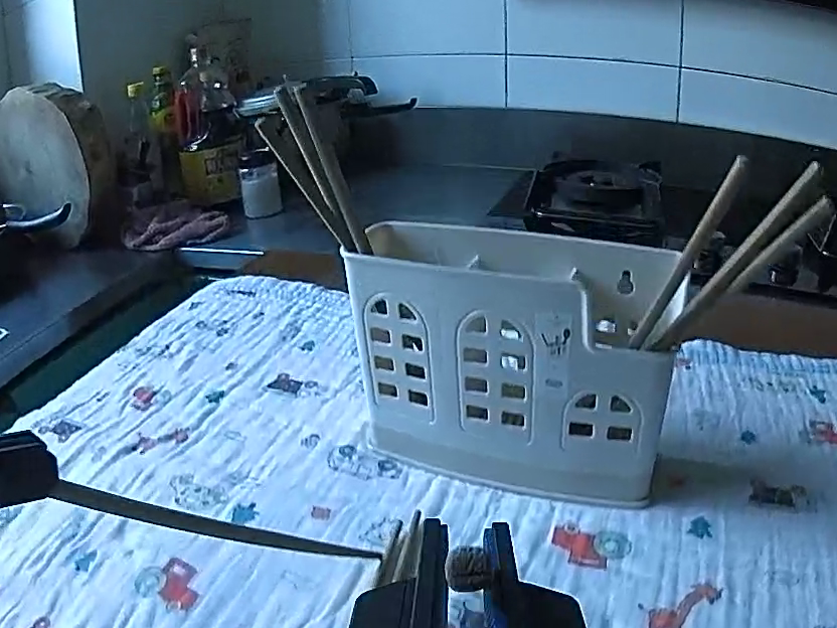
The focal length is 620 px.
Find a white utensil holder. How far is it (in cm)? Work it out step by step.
Pixel: (495, 365)
Endpoints: (357, 341), (670, 381)
Apparent size = √((670 - 357)² + (381 - 341)²) = 316 px
Real size ≈ 18.7 cm
Distance from the camera = focal length × real size / apparent size = 620 × 18.7 / 316 = 36.7 cm
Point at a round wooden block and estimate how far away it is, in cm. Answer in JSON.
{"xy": [47, 138], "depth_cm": 77.5}
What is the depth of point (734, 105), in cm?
98.1
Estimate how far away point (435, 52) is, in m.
1.109
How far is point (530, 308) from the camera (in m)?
0.318
